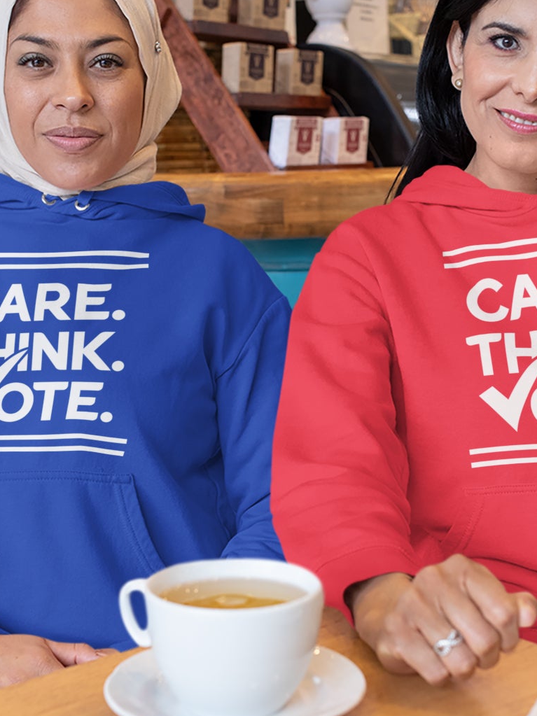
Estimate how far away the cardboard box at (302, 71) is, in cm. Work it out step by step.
Edges: (275, 71), (322, 71)
Real size ≈ 9.8 cm
Apparent size = 322 - 275 = 47 px
Focal length ≈ 1160 px
Depth = focal length · real size / apparent size = 1160 · 9.8 / 47 = 241.9 cm
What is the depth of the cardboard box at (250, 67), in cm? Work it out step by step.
Edges: (221, 68), (274, 68)
Real size ≈ 10.2 cm
Apparent size = 274 - 221 = 53 px
Depth = focal length · real size / apparent size = 1160 · 10.2 / 53 = 223.2 cm
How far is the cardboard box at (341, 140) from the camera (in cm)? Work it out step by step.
Edges: (321, 140), (367, 140)
Real size ≈ 9.3 cm
Apparent size = 367 - 321 = 46 px
Depth = focal length · real size / apparent size = 1160 · 9.3 / 46 = 234.5 cm
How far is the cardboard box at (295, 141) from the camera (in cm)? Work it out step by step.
Edges: (269, 142), (321, 142)
Real size ≈ 9.9 cm
Apparent size = 321 - 269 = 52 px
Depth = focal length · real size / apparent size = 1160 · 9.9 / 52 = 220.8 cm
